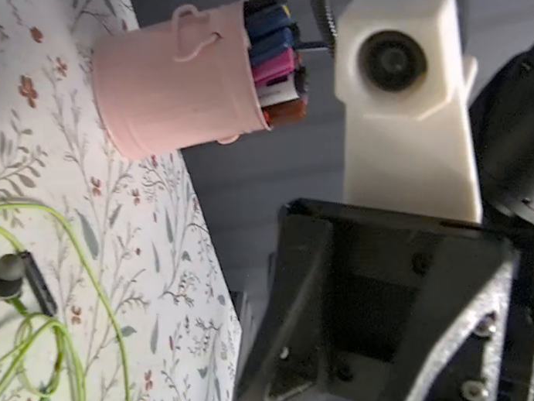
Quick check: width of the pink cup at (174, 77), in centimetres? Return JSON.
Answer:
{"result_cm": 11.4}
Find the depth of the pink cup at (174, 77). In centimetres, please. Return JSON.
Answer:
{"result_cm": 36.2}
